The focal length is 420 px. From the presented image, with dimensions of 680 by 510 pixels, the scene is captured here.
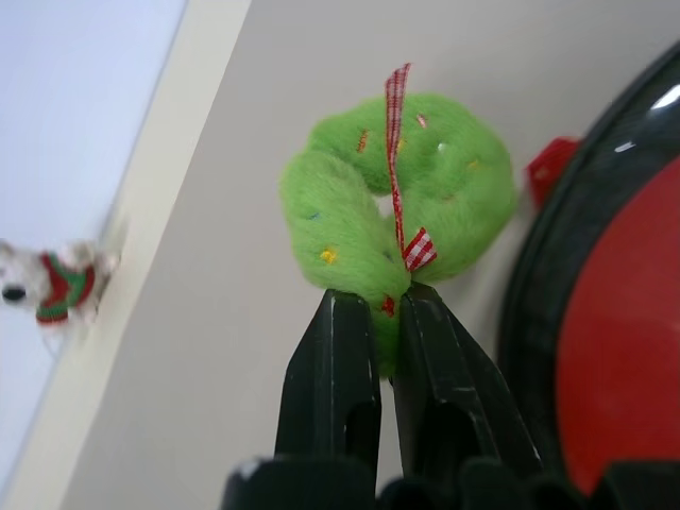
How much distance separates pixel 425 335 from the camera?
7.2 centimetres

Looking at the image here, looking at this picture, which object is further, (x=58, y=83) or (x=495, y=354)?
(x=58, y=83)

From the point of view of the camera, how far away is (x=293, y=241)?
0.10 m

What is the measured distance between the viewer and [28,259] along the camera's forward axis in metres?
0.36

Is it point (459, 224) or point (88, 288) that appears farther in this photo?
point (88, 288)

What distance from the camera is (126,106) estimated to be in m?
0.49

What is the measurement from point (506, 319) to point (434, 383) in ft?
0.24

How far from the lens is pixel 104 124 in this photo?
18.88 inches

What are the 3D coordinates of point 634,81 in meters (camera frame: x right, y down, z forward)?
(0.084, -0.051, 0.117)

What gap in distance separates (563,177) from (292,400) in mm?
102

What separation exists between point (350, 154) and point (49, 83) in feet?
1.58

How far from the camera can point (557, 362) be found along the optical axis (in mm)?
117

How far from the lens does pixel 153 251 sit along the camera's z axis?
388 millimetres

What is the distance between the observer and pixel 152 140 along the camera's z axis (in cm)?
47.5

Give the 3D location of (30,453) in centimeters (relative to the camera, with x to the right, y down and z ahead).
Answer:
(-39.9, 25.2, 54.0)

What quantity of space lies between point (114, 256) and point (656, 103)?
467mm

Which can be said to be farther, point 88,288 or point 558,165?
point 88,288

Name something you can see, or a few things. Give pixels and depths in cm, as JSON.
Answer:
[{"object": "fluffy green zipper tag", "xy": [398, 207], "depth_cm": 10.2}]
